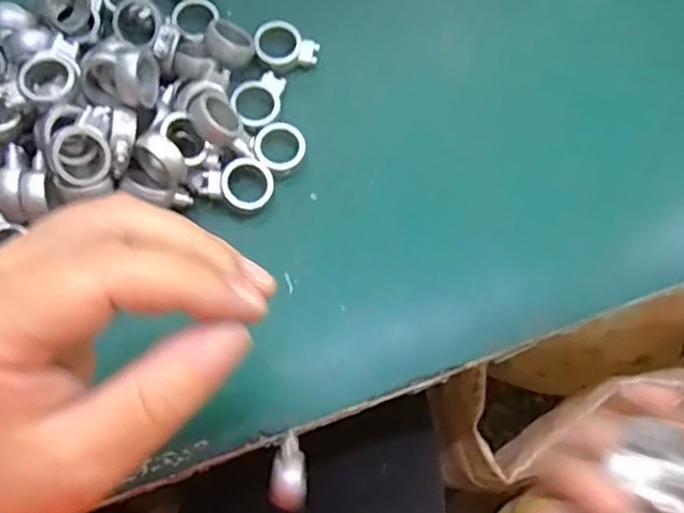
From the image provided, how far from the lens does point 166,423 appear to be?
16.3 cm

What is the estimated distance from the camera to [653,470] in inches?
9.06

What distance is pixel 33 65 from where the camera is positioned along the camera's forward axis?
11.43 inches

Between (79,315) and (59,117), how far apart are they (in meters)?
0.161

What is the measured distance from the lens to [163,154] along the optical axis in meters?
0.289

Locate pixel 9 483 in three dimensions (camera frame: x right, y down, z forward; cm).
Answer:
(-8.5, 5.8, 15.3)

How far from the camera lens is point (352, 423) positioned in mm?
376

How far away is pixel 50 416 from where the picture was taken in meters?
0.155

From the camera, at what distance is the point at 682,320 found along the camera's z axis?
64.1 centimetres

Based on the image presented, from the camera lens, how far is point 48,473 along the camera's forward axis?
15.1 cm

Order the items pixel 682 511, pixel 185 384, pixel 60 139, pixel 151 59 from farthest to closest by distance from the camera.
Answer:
pixel 151 59 → pixel 60 139 → pixel 682 511 → pixel 185 384

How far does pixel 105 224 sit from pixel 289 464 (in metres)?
0.154

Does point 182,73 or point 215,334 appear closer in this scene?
point 215,334

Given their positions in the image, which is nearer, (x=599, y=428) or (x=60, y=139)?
(x=599, y=428)

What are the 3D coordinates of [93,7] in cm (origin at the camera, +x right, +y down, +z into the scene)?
(-13.1, -13.0, 33.6)

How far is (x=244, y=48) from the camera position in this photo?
1.082ft

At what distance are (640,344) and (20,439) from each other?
2.067 feet

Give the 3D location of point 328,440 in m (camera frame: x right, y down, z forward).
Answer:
(-0.008, 0.109, 0.370)

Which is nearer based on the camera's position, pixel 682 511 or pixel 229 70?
pixel 682 511

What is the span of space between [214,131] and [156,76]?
0.144 ft

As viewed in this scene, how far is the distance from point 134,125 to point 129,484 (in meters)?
0.163

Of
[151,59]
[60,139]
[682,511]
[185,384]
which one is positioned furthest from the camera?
[151,59]

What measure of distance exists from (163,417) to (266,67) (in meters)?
0.226
